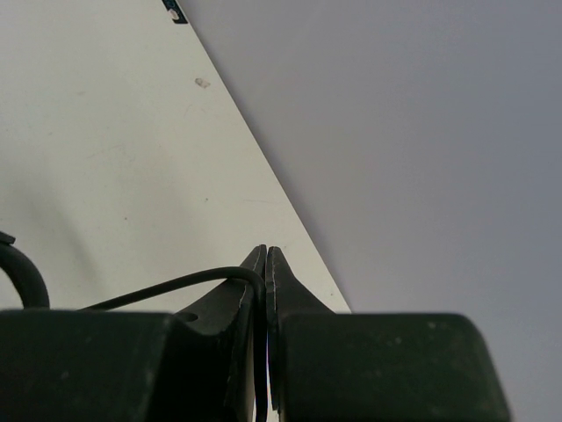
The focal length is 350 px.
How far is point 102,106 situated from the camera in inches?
23.02

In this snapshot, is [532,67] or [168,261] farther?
[168,261]

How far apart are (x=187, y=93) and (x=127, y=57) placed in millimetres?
124

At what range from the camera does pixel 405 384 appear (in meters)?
0.029

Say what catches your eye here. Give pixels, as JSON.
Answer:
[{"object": "cable", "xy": [176, 286]}]

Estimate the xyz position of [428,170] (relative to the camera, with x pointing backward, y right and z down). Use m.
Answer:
(-0.496, 0.212, -0.065)

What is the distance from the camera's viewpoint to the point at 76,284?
1.546 ft

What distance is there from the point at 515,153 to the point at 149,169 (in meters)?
0.537

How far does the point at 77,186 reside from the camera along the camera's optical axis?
20.38 inches

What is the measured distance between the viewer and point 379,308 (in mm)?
646

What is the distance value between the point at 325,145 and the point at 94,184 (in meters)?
0.388

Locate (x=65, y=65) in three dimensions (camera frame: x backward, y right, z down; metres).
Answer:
(-0.578, -0.367, -0.256)

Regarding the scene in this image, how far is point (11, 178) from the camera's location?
1.569ft

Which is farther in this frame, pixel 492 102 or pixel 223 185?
pixel 223 185

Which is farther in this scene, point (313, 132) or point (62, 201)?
point (313, 132)

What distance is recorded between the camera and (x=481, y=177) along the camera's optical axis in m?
0.446

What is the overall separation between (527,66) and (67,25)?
2.350 feet

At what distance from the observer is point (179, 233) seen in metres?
0.572
